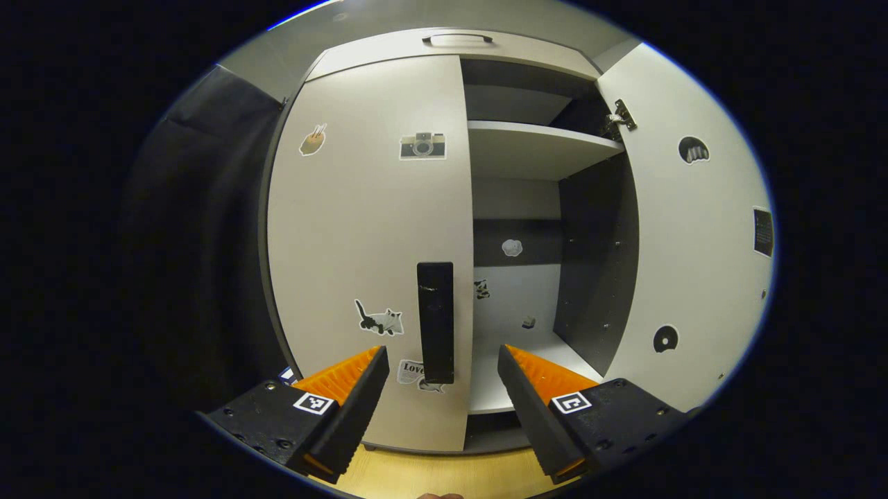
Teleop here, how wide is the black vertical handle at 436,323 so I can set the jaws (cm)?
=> about 2.9 cm
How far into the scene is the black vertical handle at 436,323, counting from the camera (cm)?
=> about 18.2 cm
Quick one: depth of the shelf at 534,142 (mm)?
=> about 268 mm
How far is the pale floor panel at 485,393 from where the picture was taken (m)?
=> about 0.315 m
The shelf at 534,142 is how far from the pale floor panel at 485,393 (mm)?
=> about 472 mm
